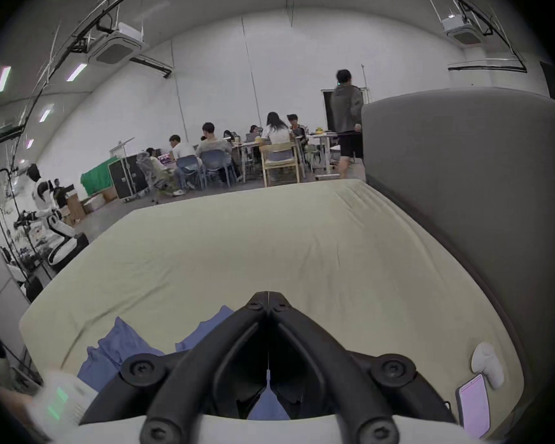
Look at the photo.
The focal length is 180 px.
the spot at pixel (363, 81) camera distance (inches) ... 174.7
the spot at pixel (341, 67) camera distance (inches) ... 167.4
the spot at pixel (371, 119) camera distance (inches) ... 33.7
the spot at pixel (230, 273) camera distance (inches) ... 20.6
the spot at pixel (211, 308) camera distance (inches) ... 16.1
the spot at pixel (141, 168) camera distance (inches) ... 117.2
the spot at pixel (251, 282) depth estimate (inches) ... 19.1
